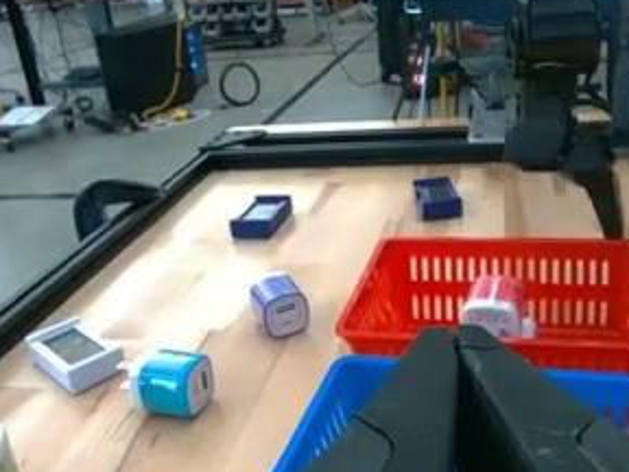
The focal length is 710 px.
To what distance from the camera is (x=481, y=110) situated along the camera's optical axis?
2.597 ft

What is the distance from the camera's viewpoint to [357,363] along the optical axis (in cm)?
31.3

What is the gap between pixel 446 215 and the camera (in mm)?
595

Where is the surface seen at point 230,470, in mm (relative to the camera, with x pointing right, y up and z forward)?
(-39, -112, 345)

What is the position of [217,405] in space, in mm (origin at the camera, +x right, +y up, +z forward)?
(-52, -93, 395)

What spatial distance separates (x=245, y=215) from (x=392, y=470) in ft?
1.834

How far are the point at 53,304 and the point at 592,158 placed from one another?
38.3 centimetres

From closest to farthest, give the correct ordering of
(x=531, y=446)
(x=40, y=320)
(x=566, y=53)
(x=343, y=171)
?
(x=531, y=446) → (x=566, y=53) → (x=40, y=320) → (x=343, y=171)

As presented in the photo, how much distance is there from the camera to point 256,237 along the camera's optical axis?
601 mm

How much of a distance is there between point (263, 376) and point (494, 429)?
34.7cm

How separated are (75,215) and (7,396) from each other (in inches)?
10.24

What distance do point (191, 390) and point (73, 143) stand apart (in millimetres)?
4023

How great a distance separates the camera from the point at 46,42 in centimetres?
512.9

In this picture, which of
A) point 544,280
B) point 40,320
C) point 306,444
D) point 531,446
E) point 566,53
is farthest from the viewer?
point 40,320

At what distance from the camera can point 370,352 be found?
334mm

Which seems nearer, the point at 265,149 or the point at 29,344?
the point at 29,344

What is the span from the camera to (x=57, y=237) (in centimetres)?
289.7

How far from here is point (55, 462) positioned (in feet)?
1.215

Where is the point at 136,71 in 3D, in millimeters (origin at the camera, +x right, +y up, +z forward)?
(-1015, 956, 4204)

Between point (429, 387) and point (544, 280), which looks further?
point (544, 280)

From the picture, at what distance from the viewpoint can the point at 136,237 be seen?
634 mm

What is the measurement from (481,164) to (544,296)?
0.316 meters
